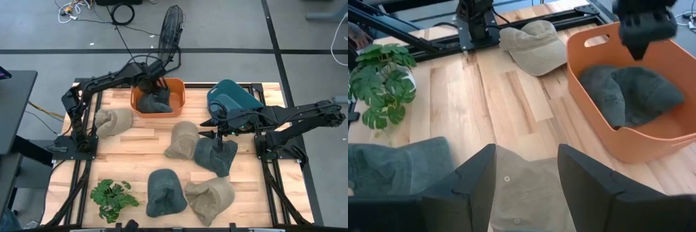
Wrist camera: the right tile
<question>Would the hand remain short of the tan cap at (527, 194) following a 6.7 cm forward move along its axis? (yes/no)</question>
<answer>Yes.</answer>
